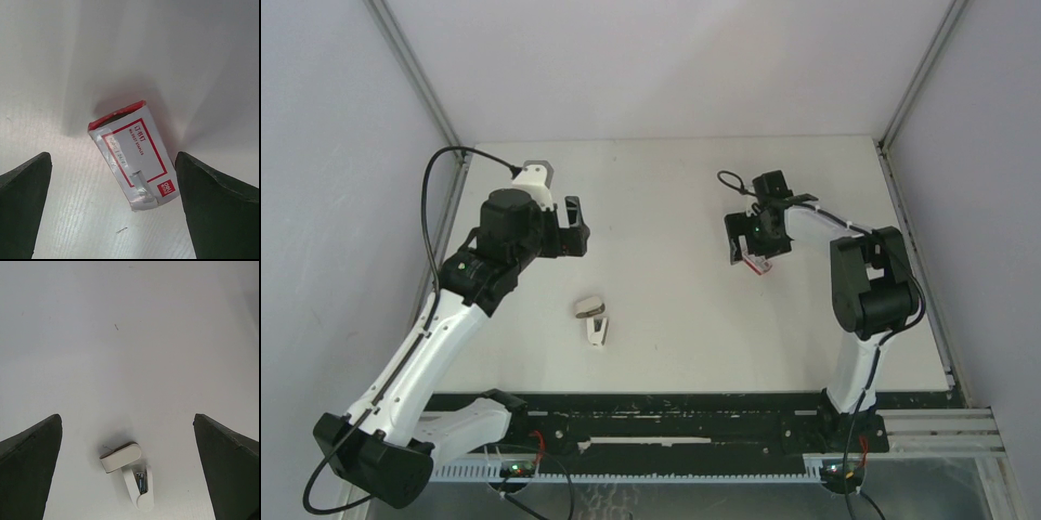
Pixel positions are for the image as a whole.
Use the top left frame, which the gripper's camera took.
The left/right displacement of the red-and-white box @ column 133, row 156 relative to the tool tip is 12 mm right.
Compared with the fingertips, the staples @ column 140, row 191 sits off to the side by 17 mm right.
